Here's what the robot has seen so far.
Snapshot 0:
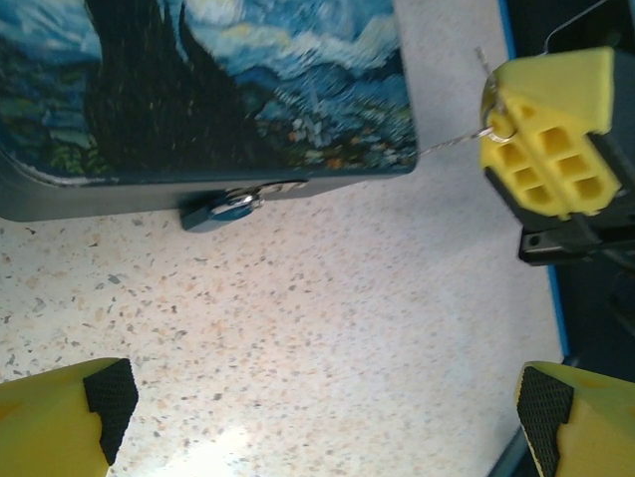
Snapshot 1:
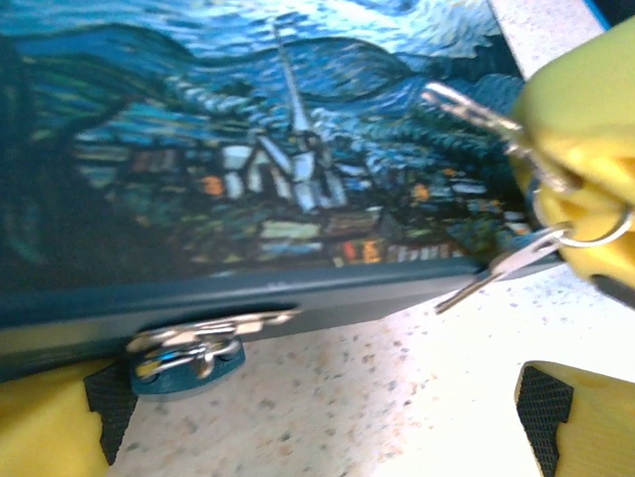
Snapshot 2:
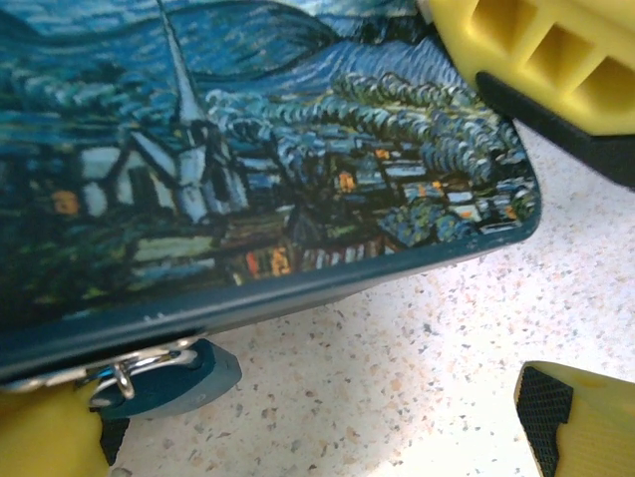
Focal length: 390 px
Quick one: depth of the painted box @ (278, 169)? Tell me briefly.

52 mm from the camera.

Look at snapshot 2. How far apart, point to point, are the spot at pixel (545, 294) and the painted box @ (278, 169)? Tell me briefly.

About 191 mm.

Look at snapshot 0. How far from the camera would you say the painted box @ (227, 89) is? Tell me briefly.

Looks like 122 mm.

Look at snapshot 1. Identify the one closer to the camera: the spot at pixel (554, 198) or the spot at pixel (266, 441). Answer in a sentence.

The spot at pixel (554, 198) is nearer the lens.

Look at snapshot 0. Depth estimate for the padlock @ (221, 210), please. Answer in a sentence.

I'd estimate 166 mm.

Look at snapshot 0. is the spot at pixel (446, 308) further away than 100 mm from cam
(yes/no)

yes

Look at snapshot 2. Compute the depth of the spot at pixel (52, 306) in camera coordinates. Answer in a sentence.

I'd estimate 36 mm.

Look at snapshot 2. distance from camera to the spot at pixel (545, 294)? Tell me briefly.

About 195 mm from the camera.

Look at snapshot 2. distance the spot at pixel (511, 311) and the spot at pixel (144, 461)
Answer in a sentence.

It's about 158 mm.

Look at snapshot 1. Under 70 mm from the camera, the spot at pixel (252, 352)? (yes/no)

no

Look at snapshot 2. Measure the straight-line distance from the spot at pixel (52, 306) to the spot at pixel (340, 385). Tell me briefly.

Roughly 105 mm in a straight line.

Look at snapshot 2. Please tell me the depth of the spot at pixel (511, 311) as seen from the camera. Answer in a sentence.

The spot at pixel (511, 311) sits about 179 mm away.

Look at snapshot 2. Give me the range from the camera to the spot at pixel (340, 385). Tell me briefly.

Close to 127 mm.

